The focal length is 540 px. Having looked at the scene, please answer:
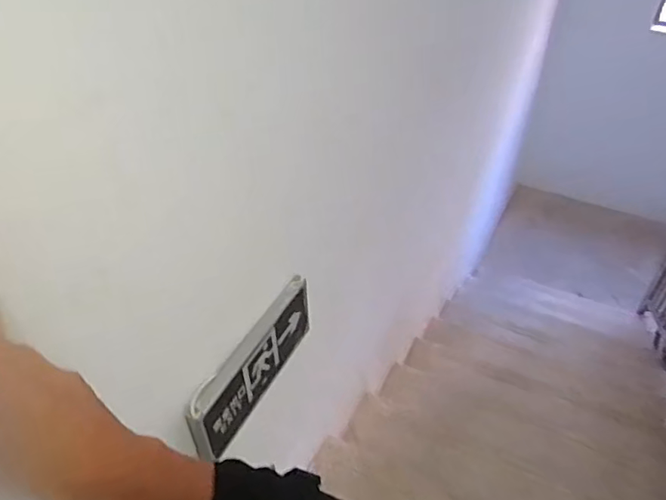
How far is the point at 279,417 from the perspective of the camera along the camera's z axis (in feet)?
4.844

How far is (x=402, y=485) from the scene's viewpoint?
158.5cm

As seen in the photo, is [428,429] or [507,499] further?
[428,429]

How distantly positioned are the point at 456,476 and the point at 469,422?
1.182 ft

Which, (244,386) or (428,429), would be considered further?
(428,429)

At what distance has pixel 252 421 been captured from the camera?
4.624 ft

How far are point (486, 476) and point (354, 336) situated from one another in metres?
0.568

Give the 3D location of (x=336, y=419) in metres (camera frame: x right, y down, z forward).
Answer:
(0.010, 0.501, 1.597)

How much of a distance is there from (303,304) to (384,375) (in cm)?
89.7

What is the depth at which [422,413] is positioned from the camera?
172.3cm

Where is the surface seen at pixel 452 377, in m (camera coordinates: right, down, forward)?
(0.452, 0.481, 2.039)

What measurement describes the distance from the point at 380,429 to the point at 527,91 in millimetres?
1741

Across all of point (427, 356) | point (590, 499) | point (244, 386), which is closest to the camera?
point (244, 386)

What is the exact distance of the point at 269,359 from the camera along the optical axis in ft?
3.013

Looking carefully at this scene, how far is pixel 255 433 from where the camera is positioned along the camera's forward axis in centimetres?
141.2

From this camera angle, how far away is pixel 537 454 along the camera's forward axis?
185.2cm

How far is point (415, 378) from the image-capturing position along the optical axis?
184.8 cm

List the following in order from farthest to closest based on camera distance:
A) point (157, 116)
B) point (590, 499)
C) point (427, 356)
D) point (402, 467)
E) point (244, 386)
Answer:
1. point (427, 356)
2. point (402, 467)
3. point (590, 499)
4. point (157, 116)
5. point (244, 386)

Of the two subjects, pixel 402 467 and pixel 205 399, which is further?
pixel 402 467

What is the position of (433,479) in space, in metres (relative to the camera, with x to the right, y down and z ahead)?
(0.294, 0.675, 1.584)

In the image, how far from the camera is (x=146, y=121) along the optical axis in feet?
3.203

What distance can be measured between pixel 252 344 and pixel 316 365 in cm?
77.0

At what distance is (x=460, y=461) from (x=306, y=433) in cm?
47.7
